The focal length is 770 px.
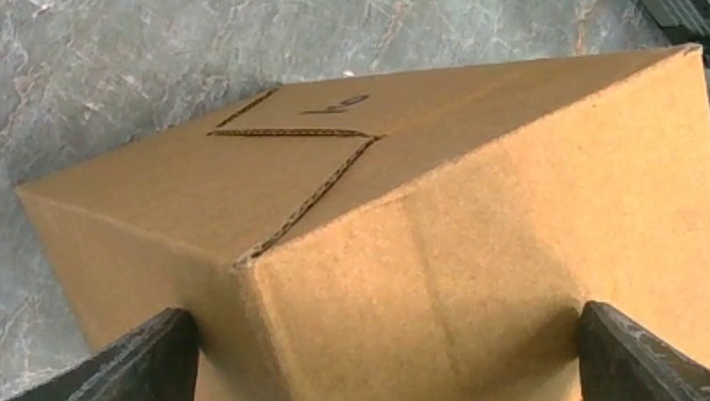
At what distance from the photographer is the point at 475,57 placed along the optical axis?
36.6cm

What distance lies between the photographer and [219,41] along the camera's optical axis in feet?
0.99

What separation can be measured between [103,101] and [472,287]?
195 millimetres

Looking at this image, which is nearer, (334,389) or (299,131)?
(334,389)

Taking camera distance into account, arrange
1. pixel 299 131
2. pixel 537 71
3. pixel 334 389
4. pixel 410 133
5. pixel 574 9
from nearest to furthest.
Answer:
pixel 334 389 → pixel 410 133 → pixel 537 71 → pixel 299 131 → pixel 574 9

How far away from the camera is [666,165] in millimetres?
151

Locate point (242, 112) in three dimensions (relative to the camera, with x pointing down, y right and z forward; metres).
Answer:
(-0.031, -0.039, 0.274)

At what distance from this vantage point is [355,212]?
0.12m

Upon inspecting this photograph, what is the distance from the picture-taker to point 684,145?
15.3 centimetres

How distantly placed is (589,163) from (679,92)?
2.9 centimetres

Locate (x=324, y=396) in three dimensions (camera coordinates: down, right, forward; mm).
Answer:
(29, -4, 112)

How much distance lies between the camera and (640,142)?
0.481 feet

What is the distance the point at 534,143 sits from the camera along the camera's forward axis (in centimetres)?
13.4

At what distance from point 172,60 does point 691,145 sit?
19.8cm

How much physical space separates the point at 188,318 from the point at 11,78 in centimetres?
16.3

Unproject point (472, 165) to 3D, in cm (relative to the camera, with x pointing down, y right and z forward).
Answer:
(-0.6, 2.0, 12.8)

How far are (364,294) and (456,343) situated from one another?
19mm

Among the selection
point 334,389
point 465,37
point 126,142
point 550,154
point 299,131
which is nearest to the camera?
point 334,389

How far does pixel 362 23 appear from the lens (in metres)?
0.33

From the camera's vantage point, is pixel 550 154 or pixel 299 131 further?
pixel 299 131

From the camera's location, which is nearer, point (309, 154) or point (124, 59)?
point (309, 154)

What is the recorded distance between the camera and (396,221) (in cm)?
12.0

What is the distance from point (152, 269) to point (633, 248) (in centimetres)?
9.5
